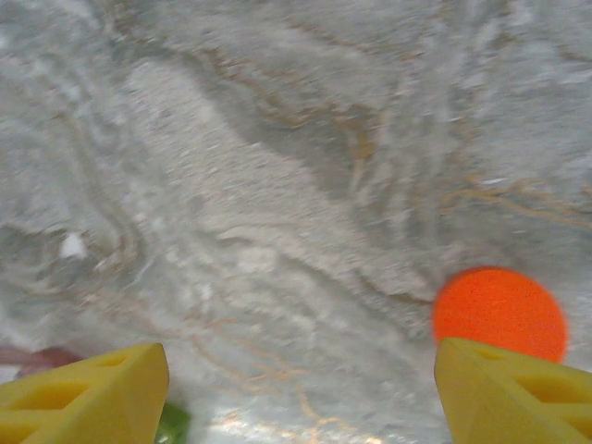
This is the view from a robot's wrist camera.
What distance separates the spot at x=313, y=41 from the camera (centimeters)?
19.8 cm

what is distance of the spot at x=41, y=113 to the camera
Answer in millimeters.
254 mm

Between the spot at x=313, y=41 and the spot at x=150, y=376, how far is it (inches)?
7.2 in

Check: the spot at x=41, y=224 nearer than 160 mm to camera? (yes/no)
No

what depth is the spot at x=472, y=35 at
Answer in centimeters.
17.5 cm

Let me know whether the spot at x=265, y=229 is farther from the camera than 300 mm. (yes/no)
No

